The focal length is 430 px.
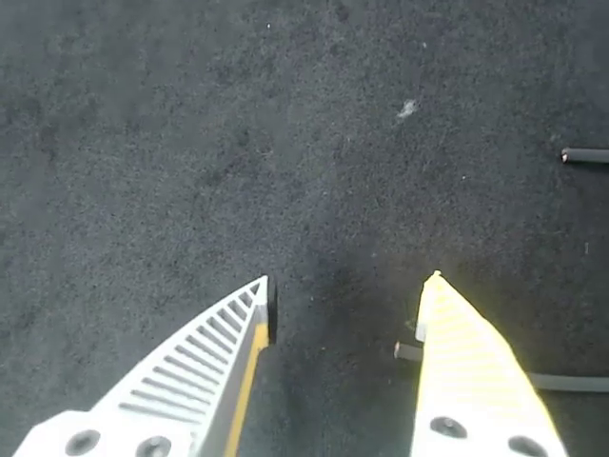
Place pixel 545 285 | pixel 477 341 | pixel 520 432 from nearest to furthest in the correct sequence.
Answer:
1. pixel 520 432
2. pixel 477 341
3. pixel 545 285

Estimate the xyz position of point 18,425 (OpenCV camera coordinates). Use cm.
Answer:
(-10.2, 7.4, 15.9)

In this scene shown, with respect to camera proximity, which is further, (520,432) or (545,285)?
(545,285)

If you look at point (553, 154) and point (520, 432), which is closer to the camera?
point (520, 432)

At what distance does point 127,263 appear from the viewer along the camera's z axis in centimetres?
15.9

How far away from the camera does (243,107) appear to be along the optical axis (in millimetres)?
159

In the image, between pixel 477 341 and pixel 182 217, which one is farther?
pixel 182 217

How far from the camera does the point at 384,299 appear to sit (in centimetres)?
14.9

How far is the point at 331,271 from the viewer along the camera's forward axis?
151mm

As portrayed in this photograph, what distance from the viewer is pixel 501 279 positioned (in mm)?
146

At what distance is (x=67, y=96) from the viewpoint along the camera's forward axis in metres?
0.167

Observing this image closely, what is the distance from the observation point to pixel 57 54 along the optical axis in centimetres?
16.9

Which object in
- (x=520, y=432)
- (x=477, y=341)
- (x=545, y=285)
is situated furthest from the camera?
(x=545, y=285)

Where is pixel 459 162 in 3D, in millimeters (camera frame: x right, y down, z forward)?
(57, -21, 150)

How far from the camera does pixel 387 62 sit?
0.155 metres

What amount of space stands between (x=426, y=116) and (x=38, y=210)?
0.484ft

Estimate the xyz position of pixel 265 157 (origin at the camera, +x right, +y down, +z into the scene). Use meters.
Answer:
(-0.010, -0.024, 0.157)

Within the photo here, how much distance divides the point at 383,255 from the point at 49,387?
0.130 metres

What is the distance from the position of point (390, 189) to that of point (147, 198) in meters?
0.089

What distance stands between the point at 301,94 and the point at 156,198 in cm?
6.5

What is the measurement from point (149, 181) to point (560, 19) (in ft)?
0.515

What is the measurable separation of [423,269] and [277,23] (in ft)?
0.341

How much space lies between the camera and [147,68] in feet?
0.539
